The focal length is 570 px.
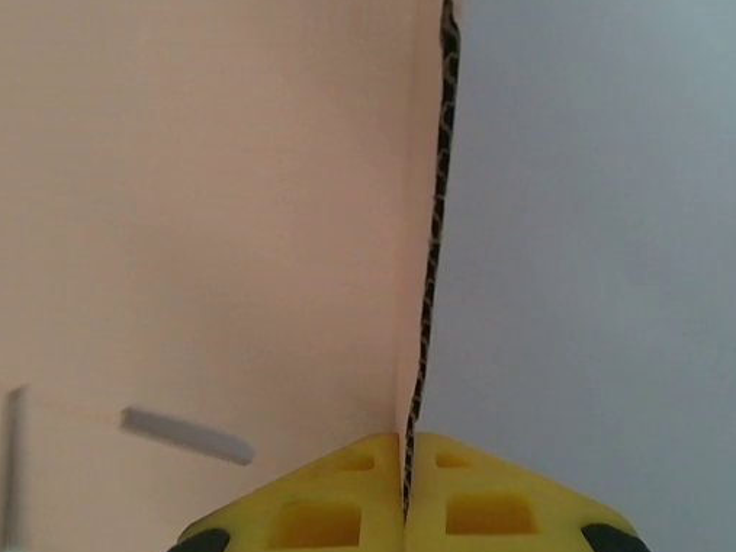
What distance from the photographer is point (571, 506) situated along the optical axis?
0.067 meters

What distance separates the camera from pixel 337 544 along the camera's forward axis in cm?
7.3

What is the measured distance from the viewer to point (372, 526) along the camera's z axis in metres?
0.066

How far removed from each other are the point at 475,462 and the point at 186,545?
0.038 meters

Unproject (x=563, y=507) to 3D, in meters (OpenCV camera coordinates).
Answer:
(0.023, 0.027, 0.067)

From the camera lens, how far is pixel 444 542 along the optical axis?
0.062 m

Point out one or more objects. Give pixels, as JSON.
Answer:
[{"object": "raised panel", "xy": [174, 163]}]

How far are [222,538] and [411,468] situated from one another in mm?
26

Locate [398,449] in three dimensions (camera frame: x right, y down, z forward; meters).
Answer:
(0.005, 0.025, 0.085)

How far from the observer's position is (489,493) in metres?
0.072

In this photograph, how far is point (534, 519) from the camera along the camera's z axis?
0.217ft

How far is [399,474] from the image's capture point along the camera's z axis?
7.8cm

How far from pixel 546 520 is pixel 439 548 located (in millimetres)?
13

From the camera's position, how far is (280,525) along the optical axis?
0.069 meters
